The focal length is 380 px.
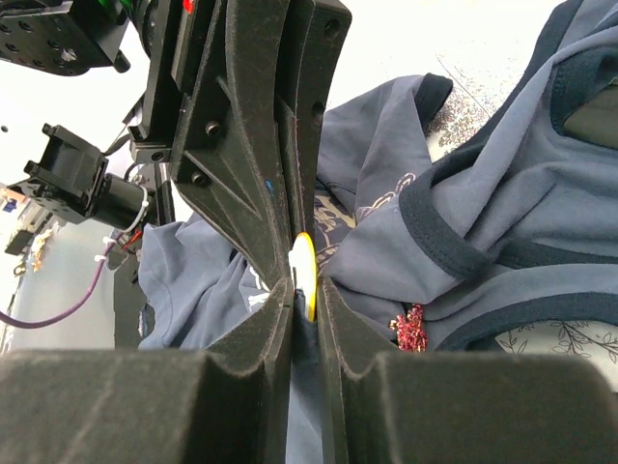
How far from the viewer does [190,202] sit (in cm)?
18.4

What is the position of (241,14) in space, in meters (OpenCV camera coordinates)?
(-0.023, -0.075, 0.127)

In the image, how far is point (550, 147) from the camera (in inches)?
7.34

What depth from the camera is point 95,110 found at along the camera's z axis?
0.690 m

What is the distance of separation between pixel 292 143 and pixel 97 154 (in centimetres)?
37.3

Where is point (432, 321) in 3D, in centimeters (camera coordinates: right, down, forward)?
(6.3, 4.4, 19.6)

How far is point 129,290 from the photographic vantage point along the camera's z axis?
45.5cm

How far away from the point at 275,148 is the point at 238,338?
90 mm

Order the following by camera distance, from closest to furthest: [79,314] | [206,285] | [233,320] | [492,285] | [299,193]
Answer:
1. [299,193]
2. [492,285]
3. [233,320]
4. [206,285]
5. [79,314]

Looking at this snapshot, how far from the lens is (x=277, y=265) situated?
16.4 centimetres

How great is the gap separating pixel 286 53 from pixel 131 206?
0.385 m

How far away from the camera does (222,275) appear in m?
0.303

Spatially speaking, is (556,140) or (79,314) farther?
(79,314)

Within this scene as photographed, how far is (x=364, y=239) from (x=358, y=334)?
103mm

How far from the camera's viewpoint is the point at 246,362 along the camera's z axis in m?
0.070

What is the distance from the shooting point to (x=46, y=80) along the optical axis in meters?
0.627

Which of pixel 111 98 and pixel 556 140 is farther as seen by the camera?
pixel 111 98

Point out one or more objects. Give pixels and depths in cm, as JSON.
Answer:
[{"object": "thin yellow disc brooch", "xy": [305, 266], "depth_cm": 14.4}]
